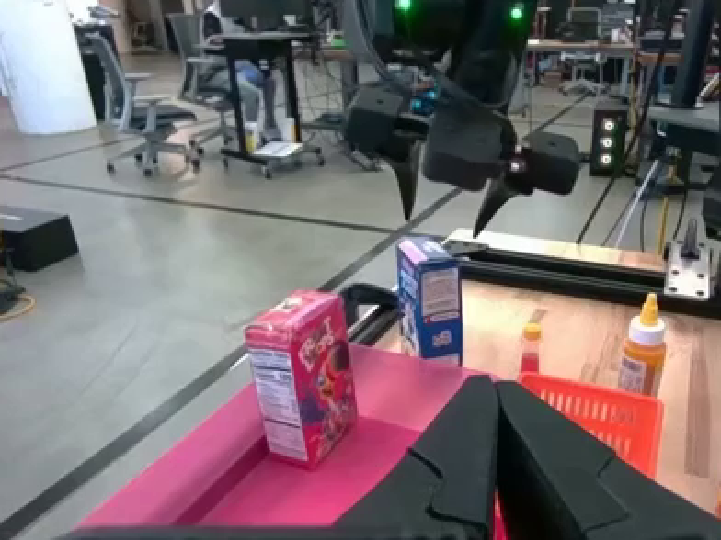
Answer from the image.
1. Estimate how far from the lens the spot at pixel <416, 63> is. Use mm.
That's 409 mm.
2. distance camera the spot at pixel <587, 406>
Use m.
0.448 m or so.
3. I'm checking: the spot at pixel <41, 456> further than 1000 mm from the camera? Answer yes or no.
yes
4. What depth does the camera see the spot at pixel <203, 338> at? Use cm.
Approximately 239.9 cm.
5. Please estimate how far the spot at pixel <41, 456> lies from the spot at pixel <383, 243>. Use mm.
1869 mm
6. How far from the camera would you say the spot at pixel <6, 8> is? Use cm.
I'd estimate 521.1 cm.
